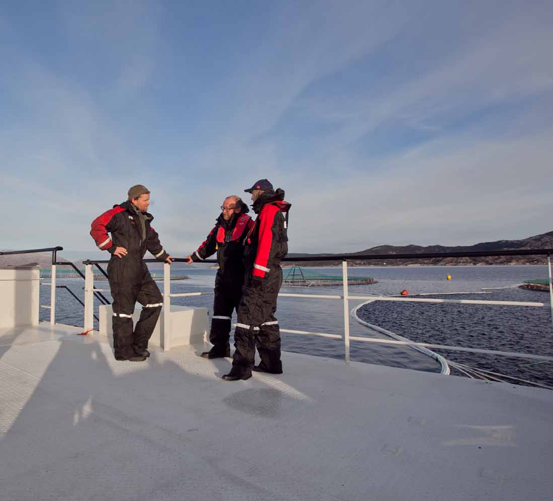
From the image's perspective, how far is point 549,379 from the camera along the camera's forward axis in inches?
369

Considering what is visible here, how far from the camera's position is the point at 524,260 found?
3.78 meters

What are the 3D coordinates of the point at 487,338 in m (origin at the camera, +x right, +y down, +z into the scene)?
(9.14, 3.83, 15.06)

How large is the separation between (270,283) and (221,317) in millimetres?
829

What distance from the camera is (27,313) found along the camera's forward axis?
5242mm

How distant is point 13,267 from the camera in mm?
5113

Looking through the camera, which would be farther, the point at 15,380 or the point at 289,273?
the point at 289,273

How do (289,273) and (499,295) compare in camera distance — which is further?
(289,273)

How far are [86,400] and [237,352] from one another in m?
1.04

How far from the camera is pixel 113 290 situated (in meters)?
3.24

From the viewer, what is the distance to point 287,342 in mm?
13141

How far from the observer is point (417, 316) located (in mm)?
21578

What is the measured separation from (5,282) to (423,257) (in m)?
5.70

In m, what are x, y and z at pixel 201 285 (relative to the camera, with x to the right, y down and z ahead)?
(-10.74, 4.99, 49.53)

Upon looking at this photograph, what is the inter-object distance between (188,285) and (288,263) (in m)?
53.0

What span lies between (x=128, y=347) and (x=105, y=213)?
1.25m

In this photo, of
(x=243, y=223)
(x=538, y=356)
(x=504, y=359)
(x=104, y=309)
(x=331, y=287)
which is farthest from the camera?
(x=331, y=287)

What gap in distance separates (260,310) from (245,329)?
0.60 feet

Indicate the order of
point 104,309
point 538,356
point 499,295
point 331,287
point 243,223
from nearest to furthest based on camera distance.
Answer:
point 538,356 → point 243,223 → point 104,309 → point 499,295 → point 331,287

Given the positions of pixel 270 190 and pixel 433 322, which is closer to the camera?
pixel 270 190

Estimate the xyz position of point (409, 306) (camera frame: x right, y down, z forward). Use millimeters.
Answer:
(10315, 4365, 26984)

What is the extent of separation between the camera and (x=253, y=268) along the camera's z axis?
2670 mm

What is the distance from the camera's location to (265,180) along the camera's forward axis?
3.07m
